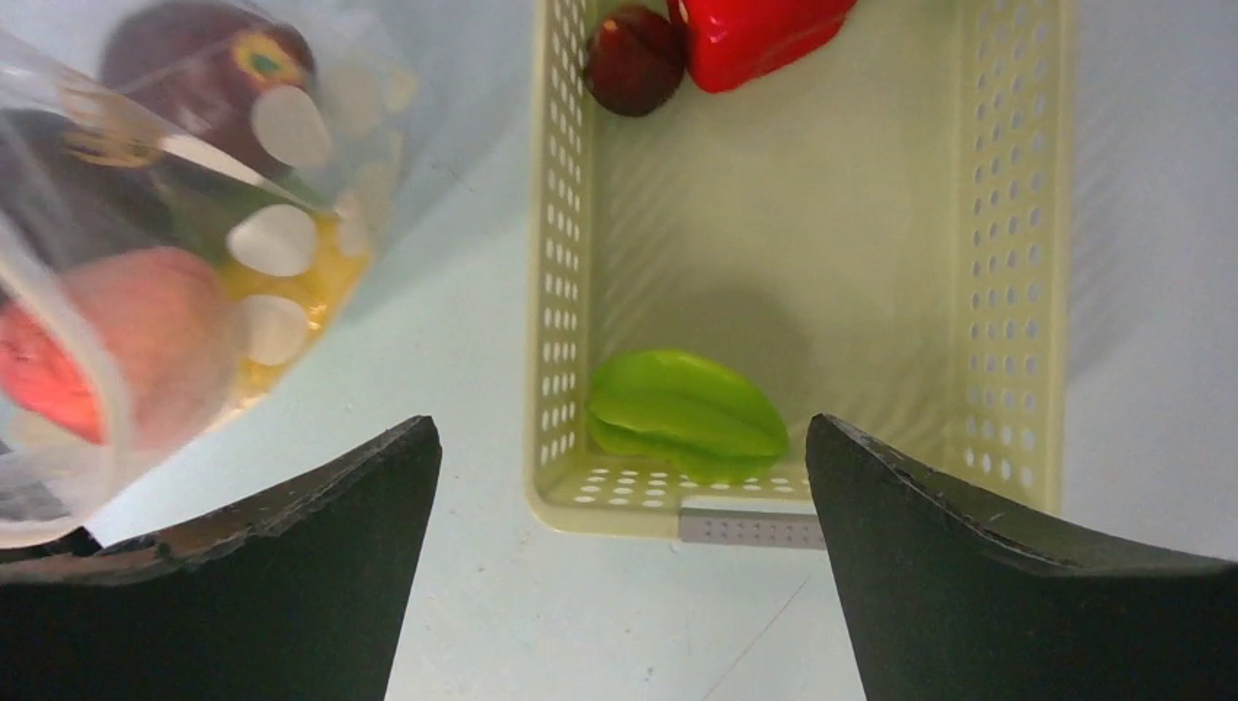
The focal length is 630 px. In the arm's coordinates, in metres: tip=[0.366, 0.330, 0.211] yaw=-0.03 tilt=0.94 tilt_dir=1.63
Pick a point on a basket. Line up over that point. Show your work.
Basket: at (1008, 263)
Where the gripper would land: (659, 405)
Error right in the picture: about 0.151 m
Error up in the picture: about 0.062 m
Picture right, in the arm's axes = (cos(yaw), sin(yaw)) = (cos(-0.03), sin(-0.03)) = (1.000, -0.030)
Picture up, in the arm's axes = (-sin(yaw), cos(yaw)) = (0.030, 1.000)
Move = error right * picture right + error up * picture up = 0.151 * (1.000, -0.030) + 0.062 * (0.030, 1.000) = (0.153, 0.057) m
Target = tip + move = (0.366, 0.330) + (0.153, 0.057) = (0.519, 0.387) m
Length of the move = sqrt(0.153^2 + 0.057^2) = 0.163 m
Lined up before the move (within 0.02 m)? 0.163 >= 0.02, so no
